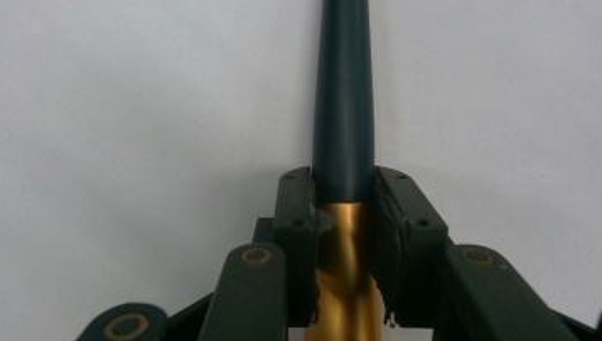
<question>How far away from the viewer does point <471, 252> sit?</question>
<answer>71 mm.</answer>
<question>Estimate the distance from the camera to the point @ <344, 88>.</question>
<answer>88 mm.</answer>
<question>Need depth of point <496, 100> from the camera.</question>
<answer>108 mm.</answer>
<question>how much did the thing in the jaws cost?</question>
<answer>Can't tell the price from a photo.</answer>
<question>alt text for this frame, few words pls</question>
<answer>Black gripper holding a dark and gold rod</answer>
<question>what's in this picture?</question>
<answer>A black two-jaw gripper is closed around a slim rod with a dark, tapering upper part and a shiny gold lower part, against a plain pale grey background.</answer>
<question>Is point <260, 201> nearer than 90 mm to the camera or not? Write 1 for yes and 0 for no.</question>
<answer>0</answer>
